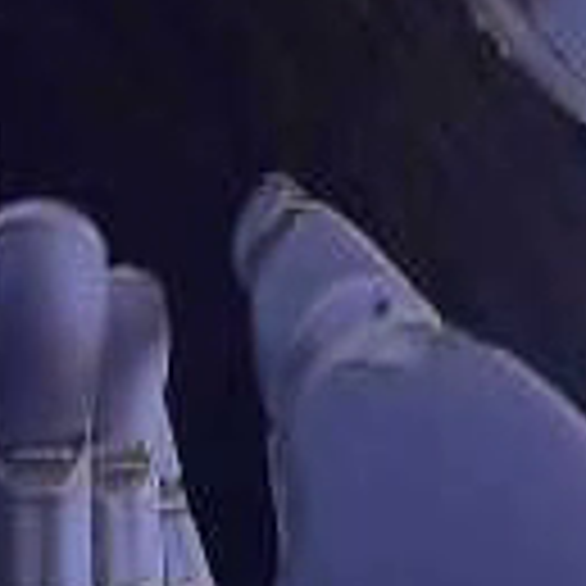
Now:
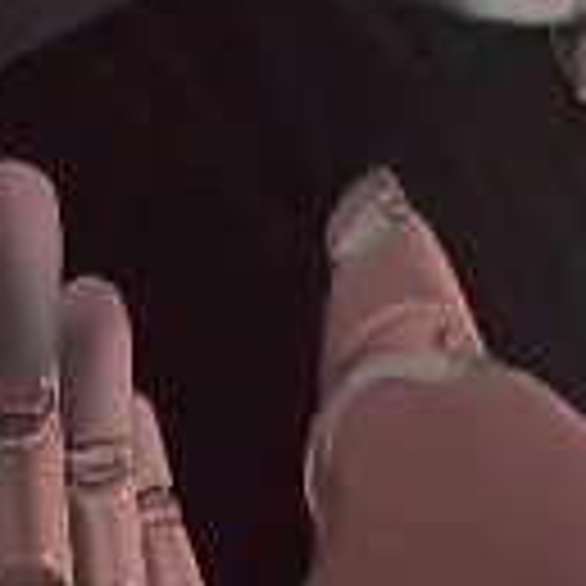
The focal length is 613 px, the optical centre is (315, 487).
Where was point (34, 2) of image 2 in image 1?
out of view
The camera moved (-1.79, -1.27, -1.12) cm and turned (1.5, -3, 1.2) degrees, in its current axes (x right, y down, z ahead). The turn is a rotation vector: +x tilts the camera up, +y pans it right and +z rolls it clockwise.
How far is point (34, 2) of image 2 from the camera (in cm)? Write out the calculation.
Same point in image 1: out of view, so can't triangulate
Depth by eye ≈ 29.4 cm
